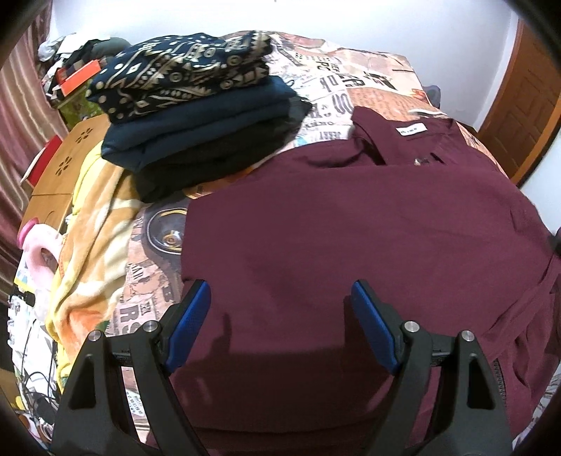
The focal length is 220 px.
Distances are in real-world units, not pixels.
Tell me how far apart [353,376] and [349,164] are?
20.5 cm

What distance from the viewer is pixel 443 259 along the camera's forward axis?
0.437 feet

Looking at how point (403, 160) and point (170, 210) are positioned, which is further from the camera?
point (170, 210)

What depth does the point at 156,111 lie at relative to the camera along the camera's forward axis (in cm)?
17.1

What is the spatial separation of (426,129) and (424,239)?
197 millimetres

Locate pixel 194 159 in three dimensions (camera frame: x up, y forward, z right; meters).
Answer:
(0.085, 0.251, -0.111)

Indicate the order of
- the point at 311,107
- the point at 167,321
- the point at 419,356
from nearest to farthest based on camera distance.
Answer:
the point at 419,356
the point at 167,321
the point at 311,107

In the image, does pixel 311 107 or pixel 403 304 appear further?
pixel 311 107

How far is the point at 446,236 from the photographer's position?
0.145 metres

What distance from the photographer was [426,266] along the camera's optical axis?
0.132 metres

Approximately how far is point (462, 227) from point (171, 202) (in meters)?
0.349

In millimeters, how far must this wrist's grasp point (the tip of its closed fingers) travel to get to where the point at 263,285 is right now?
38

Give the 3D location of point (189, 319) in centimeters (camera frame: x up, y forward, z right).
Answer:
(-4.0, 7.9, -3.9)

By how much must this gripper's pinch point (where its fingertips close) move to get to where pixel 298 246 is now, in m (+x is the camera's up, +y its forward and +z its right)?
(0.019, 0.042, 0.015)

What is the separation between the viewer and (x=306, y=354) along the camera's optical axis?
4.81 inches

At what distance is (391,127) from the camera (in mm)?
214

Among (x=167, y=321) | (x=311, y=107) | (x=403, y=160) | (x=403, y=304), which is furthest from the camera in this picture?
(x=311, y=107)

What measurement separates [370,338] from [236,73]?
0.239m

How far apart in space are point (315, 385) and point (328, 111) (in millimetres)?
350

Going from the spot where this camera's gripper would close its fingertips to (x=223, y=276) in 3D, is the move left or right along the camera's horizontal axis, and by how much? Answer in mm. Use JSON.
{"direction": "left", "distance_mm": 50}

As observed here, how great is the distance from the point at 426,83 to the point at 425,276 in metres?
1.894

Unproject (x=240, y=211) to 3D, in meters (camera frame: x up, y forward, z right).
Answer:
(0.015, 0.216, -0.041)

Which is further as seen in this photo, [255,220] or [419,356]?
[255,220]

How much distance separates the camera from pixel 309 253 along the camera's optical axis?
0.166 metres

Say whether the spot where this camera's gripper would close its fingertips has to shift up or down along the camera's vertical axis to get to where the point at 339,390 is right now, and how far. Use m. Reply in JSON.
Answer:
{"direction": "down", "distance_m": 0.069}

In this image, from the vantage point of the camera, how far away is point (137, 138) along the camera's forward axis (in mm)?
180

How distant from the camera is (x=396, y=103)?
289 mm
